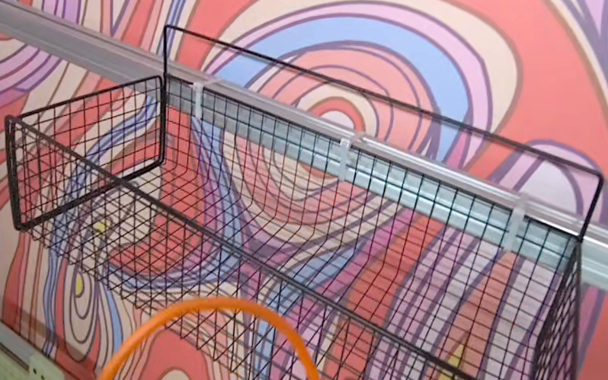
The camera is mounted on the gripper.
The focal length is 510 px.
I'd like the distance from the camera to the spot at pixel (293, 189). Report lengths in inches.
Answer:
That's 19.8 in.
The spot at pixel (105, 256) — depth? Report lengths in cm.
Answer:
I'd say 67.1 cm.
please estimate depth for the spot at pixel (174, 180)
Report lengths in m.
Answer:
Roughly 0.578 m.
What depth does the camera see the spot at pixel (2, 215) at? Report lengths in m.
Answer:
Its depth is about 0.758 m.
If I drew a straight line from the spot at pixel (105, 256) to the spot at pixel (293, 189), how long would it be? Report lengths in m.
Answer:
0.302 m
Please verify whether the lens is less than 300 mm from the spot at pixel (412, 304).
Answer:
Nope.
